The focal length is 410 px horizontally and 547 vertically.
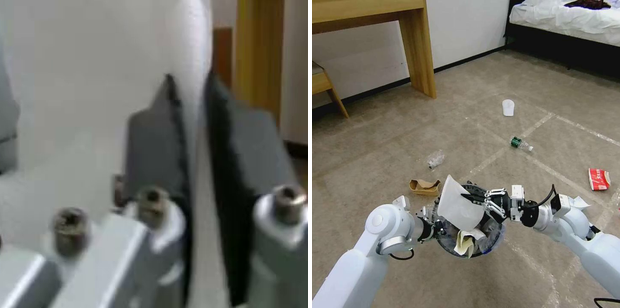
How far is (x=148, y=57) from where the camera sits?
0.469ft

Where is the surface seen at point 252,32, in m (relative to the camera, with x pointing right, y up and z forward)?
(0.334, 0.310, 1.374)

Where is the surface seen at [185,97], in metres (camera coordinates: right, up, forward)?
(0.010, 0.014, 0.130)

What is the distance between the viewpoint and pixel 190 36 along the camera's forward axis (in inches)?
5.15

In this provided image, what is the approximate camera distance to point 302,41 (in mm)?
1724

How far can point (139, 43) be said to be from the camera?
0.14 meters

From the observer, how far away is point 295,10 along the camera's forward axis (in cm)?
171.9

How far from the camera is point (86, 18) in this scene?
0.15m

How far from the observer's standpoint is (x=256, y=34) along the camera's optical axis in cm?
140.8

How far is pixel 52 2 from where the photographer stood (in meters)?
0.15

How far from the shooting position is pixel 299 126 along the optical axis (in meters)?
1.80
